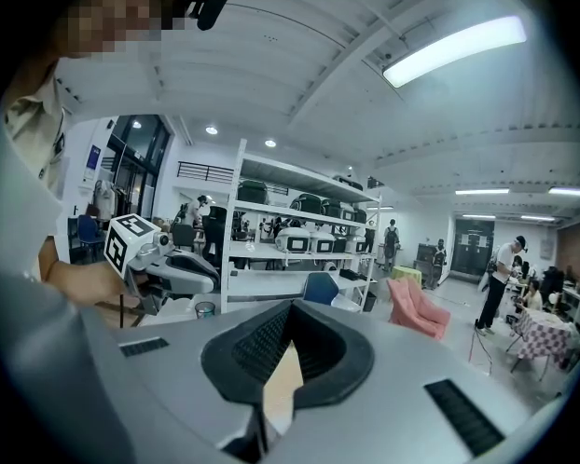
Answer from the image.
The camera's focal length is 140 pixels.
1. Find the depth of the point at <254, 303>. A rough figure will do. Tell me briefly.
It's 186 cm away.
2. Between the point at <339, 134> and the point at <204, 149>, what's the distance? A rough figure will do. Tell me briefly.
Around 716 cm.
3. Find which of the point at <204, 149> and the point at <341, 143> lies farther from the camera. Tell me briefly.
The more distant is the point at <204, 149>.
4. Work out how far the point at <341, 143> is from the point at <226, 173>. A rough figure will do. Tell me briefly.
Around 617 cm, point to point.
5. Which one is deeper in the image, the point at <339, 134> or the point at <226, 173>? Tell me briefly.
Looks like the point at <226, 173>.
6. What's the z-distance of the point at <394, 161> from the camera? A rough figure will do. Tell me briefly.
It's 211 cm away.
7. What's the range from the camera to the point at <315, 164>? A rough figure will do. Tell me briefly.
I'd estimate 683 cm.
